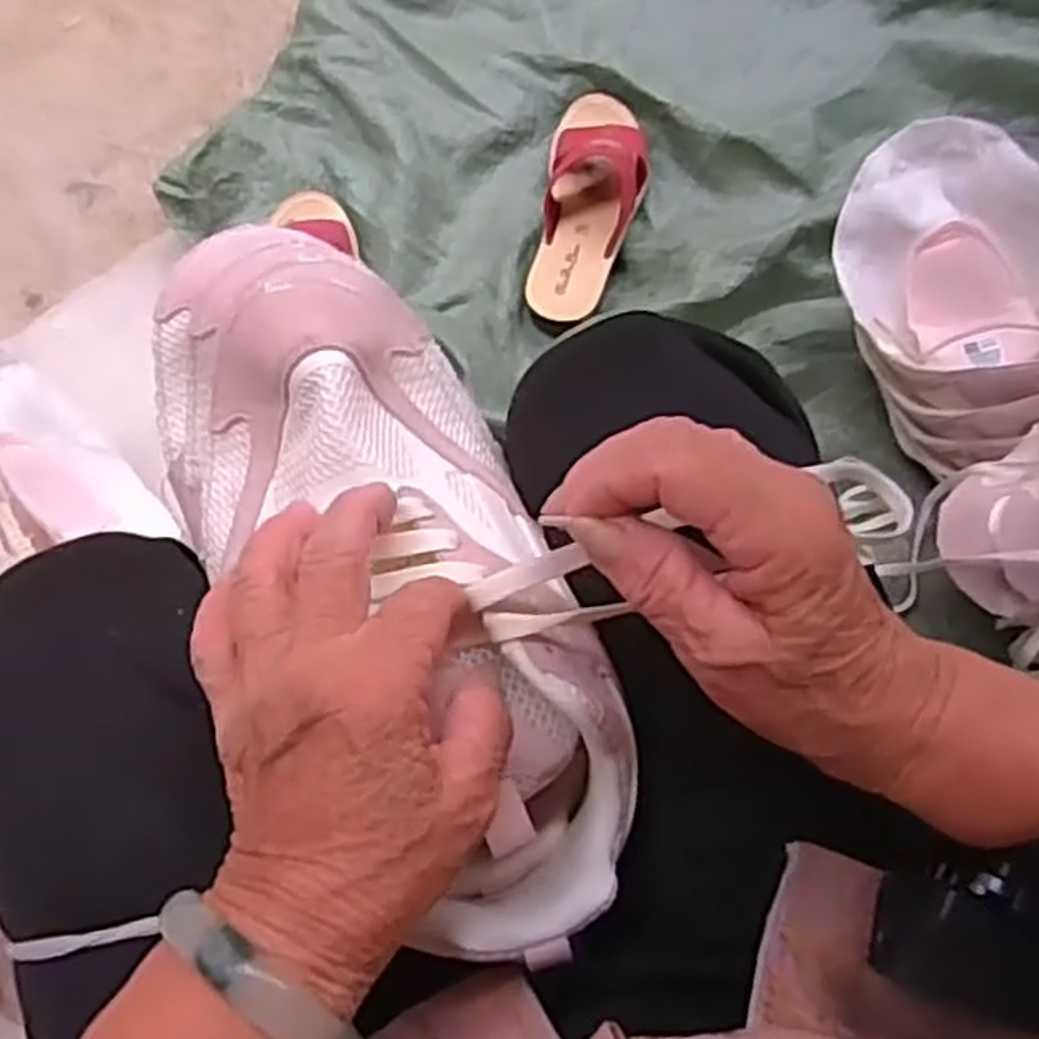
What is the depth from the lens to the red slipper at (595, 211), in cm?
89.6
